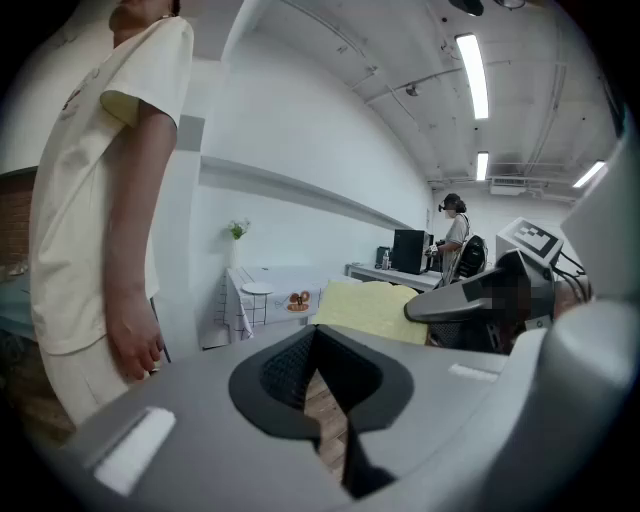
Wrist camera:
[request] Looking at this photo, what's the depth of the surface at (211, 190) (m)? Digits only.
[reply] 0.847
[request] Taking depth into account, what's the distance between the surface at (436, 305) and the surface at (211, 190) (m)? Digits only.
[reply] 1.204
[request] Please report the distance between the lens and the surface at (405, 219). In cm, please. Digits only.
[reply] 248.8
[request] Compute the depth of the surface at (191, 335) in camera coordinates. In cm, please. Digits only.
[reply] 71.0
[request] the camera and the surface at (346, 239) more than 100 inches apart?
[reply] no
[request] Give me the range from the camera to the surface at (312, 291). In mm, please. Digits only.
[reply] 746
